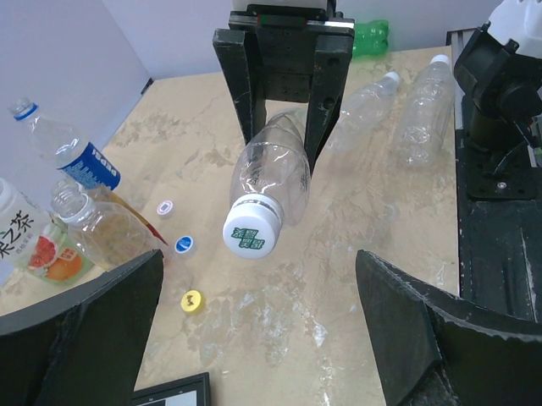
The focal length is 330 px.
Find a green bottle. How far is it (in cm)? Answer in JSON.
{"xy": [371, 34], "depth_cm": 62.0}
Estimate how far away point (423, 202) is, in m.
0.428
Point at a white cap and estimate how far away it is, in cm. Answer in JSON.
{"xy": [251, 232], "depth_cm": 17.4}
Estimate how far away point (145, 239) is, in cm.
36.4
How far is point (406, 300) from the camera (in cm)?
9.2
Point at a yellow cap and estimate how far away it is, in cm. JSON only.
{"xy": [192, 302], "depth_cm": 42.5}
